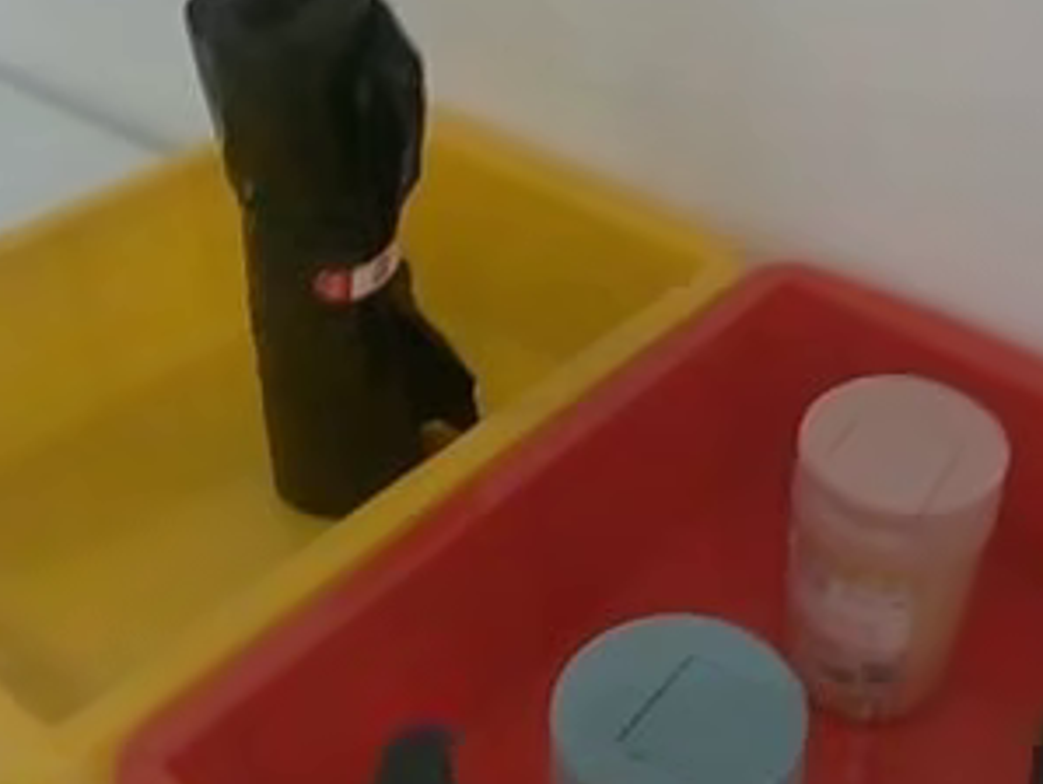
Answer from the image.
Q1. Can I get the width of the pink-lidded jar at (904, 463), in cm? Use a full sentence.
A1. To grasp the pink-lidded jar at (904, 463), the gripper must open about 4.4 cm.

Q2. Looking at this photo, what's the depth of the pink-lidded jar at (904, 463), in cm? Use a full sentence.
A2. The pink-lidded jar at (904, 463) sits 32.3 cm from the camera.

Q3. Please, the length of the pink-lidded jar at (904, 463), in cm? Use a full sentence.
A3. The real-world length of the pink-lidded jar at (904, 463) comes to approximately 8.9 cm.

